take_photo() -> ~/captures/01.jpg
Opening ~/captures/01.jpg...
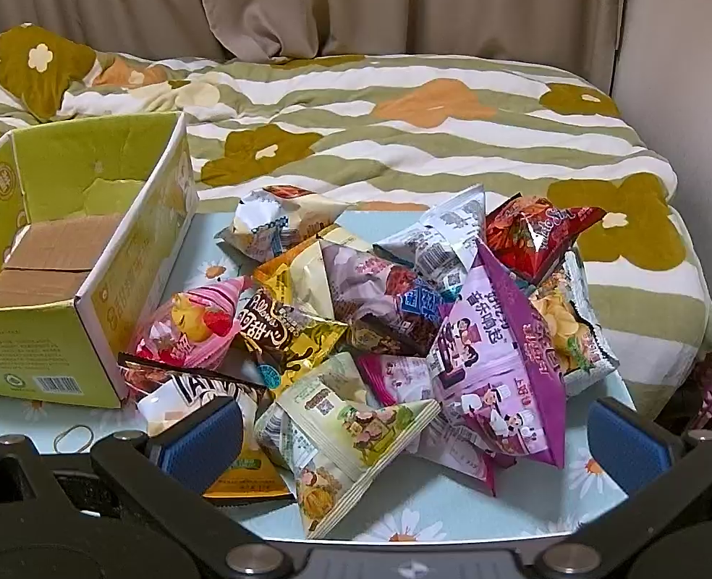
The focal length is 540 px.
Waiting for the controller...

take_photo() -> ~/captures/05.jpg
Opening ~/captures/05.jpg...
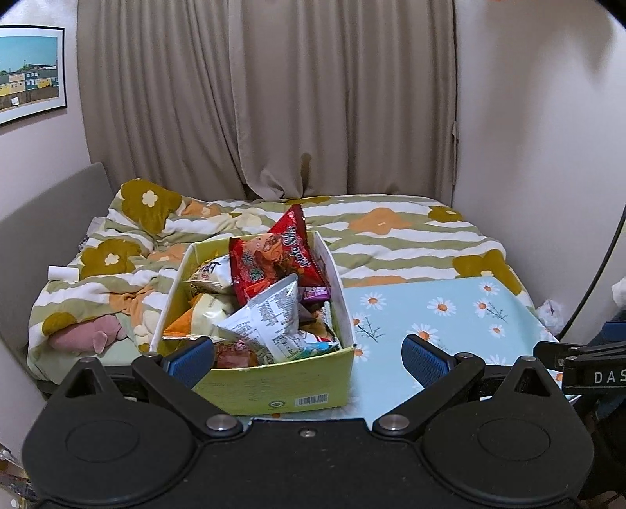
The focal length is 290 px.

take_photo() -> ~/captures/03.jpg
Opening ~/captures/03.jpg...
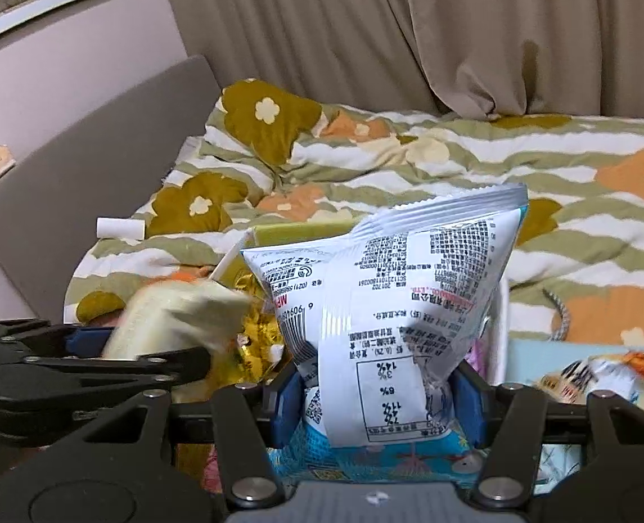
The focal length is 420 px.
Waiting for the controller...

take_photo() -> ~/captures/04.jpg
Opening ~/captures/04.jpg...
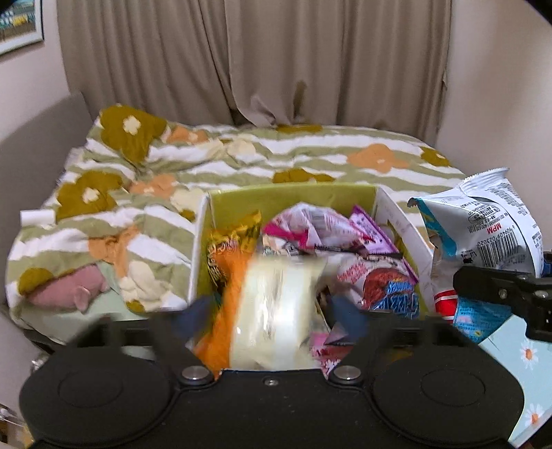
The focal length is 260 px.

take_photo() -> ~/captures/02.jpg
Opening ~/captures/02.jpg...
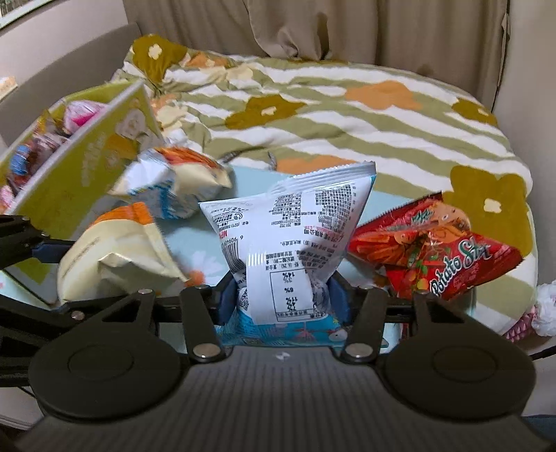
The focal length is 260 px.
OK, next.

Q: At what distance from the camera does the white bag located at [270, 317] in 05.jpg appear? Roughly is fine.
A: 316 millimeters
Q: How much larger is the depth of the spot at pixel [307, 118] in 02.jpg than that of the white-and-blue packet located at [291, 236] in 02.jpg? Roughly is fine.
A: 581 millimeters
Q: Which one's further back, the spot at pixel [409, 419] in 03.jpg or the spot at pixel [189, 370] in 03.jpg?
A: the spot at pixel [189, 370] in 03.jpg
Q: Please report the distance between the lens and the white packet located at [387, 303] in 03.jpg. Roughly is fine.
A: 107 millimeters
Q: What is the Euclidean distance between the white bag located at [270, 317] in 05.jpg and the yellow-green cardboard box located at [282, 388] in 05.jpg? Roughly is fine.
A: 86 millimeters
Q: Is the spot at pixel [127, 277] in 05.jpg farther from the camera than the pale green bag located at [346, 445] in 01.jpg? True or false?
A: true
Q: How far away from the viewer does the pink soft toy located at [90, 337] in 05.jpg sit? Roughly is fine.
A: 693 millimeters
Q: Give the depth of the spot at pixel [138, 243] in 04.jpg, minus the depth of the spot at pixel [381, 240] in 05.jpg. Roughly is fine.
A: -501 millimeters
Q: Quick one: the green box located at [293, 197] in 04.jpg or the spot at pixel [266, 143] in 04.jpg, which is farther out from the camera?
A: the spot at pixel [266, 143] in 04.jpg
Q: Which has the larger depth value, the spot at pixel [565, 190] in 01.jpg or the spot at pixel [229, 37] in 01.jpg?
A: the spot at pixel [229, 37] in 01.jpg
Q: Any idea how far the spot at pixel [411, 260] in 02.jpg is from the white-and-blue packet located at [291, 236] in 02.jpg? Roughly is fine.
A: 104 millimeters
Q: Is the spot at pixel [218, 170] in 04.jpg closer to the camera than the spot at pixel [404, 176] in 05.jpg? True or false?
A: true
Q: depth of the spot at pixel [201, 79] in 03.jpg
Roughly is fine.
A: 1499 millimeters
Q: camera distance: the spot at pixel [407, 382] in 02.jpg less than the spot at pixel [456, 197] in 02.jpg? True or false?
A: true
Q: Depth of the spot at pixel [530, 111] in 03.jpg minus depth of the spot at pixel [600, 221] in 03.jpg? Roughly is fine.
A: 502 millimeters
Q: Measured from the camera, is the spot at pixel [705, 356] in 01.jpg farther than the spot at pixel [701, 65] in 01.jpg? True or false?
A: false
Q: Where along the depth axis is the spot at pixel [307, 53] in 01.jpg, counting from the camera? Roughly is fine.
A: 1488 millimeters
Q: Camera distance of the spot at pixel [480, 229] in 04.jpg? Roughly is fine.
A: 105 millimeters
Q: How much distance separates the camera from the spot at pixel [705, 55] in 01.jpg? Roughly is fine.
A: 938 millimeters
